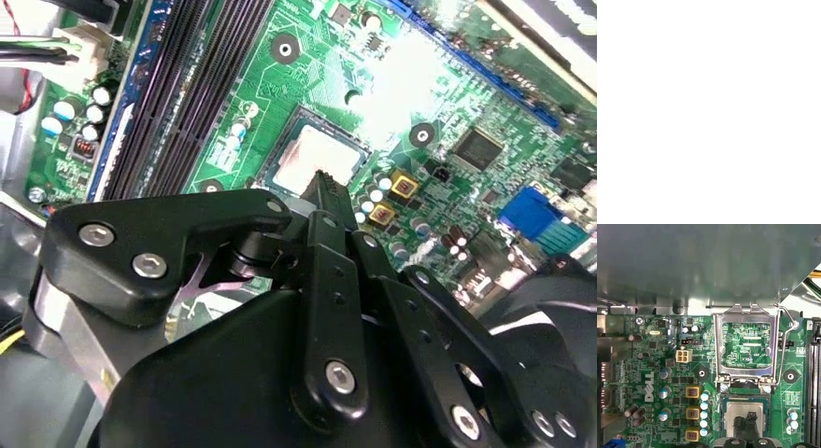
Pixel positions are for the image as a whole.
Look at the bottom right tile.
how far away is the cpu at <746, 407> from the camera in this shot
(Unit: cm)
17.9 centimeters
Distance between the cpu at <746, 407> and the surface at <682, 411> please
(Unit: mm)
56 millimeters
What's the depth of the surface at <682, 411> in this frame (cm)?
19.3 centimeters
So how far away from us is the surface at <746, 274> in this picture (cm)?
9.4 centimeters
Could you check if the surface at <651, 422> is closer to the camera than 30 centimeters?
yes
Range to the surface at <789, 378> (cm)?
17.9 centimeters
